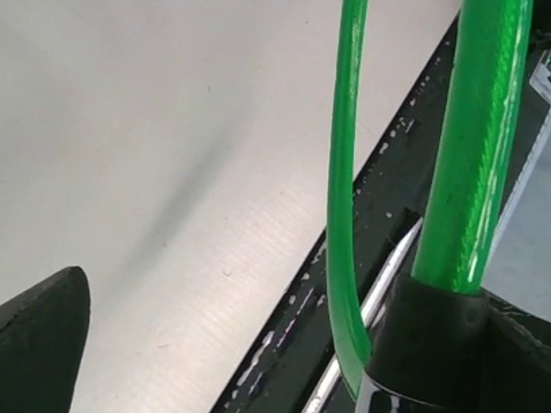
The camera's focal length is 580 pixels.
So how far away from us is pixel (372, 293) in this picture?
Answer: 40.5 cm
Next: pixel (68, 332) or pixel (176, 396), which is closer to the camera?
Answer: pixel (68, 332)
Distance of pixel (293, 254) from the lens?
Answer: 38.3 cm
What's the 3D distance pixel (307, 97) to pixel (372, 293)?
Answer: 14.3 cm
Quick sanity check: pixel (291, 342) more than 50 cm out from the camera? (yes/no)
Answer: no
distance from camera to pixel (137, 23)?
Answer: 35.2 cm
